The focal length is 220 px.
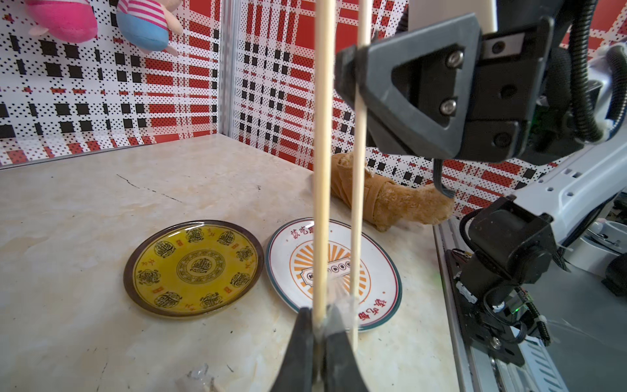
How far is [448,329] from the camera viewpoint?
0.299 metres

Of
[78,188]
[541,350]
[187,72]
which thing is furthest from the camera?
[187,72]

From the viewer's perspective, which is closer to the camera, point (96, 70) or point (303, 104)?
point (96, 70)

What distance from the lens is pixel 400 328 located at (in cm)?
28.3

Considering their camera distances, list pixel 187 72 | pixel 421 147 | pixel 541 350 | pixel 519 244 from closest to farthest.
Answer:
1. pixel 421 147
2. pixel 519 244
3. pixel 541 350
4. pixel 187 72

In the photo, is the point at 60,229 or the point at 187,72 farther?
the point at 187,72

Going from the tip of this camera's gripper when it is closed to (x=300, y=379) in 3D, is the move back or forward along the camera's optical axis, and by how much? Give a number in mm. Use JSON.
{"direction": "back", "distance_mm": 36}

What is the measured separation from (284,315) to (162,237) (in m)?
0.190

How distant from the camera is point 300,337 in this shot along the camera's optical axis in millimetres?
74

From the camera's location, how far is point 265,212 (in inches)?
16.67

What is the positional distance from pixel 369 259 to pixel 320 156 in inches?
13.05

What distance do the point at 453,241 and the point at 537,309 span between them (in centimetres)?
16.4

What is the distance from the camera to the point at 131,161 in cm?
46.0

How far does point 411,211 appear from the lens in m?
0.401

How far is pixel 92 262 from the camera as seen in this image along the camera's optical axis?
0.258 metres

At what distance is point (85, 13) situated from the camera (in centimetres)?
33.4

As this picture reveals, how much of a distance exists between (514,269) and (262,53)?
75.9cm

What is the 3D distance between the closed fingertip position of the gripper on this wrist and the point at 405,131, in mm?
90

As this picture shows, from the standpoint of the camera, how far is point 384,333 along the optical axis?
271 mm

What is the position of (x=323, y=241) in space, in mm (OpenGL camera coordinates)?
(2, -14, -70)

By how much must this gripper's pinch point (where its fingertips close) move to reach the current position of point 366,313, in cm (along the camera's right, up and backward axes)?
(6.1, -8.8, -17.8)

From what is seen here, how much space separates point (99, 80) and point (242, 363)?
0.600 m

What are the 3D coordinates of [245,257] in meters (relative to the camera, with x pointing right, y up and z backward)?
(-0.100, -0.084, -0.310)

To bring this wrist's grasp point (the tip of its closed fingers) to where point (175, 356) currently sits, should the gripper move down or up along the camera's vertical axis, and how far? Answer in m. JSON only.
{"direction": "down", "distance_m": 0.088}

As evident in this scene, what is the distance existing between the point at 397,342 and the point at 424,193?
0.232 m

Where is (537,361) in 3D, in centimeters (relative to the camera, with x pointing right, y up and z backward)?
(28.3, -20.2, -28.4)

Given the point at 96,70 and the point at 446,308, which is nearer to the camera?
the point at 446,308
